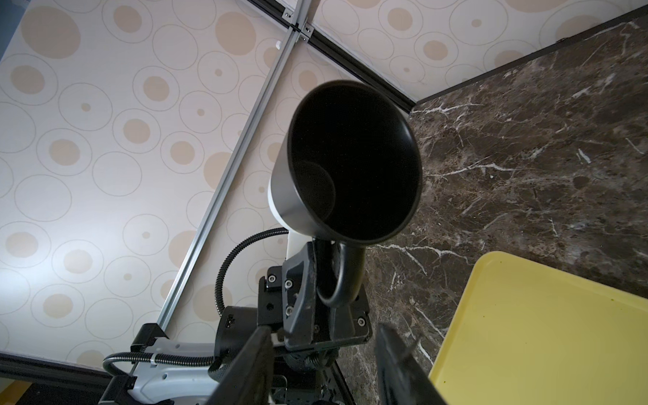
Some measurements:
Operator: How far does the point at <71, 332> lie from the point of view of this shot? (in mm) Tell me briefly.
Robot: The depth of the point at <71, 332> is 620 millimetres.
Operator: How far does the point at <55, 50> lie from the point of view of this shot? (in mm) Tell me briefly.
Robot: The depth of the point at <55, 50> is 554 millimetres.
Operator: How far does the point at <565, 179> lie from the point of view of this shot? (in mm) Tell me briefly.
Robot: The depth of the point at <565, 179> is 324 millimetres.
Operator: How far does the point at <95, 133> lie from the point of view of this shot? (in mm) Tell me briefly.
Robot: The depth of the point at <95, 133> is 592 millimetres.
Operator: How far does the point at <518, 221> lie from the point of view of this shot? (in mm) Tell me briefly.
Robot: The depth of the point at <518, 221> is 358 millimetres.
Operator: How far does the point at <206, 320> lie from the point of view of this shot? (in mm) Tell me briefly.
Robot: The depth of the point at <206, 320> is 710 millimetres.
